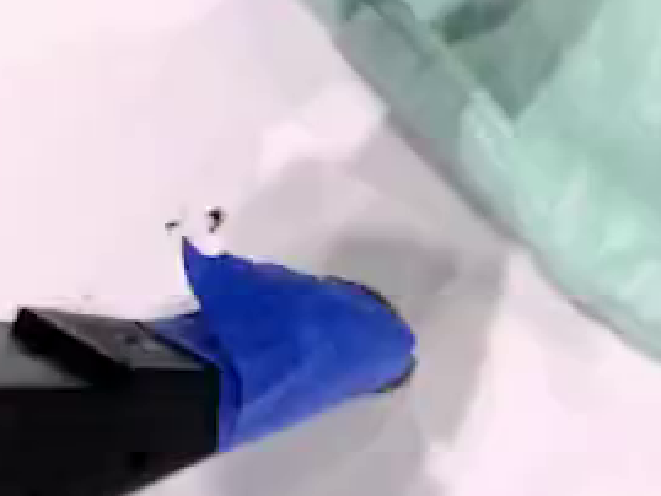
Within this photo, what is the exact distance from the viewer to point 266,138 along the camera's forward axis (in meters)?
0.16

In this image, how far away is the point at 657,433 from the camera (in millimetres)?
122

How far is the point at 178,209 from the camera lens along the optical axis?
0.17 m

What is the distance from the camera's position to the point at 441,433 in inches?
5.42

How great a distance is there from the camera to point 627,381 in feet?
0.41

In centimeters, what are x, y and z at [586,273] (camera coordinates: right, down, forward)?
(3.2, 0.3, 12.9)

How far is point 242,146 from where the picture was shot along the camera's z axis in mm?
165

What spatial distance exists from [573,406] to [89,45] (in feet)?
0.34

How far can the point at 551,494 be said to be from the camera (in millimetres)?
127

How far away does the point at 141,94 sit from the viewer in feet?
0.58

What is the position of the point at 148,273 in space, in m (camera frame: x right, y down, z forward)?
(-0.027, 0.005, 0.170)

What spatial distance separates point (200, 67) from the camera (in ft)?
0.57

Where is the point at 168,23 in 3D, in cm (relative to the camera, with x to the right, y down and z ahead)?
(-2.4, -3.7, 17.8)

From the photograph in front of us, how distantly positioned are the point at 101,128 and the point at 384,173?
53mm
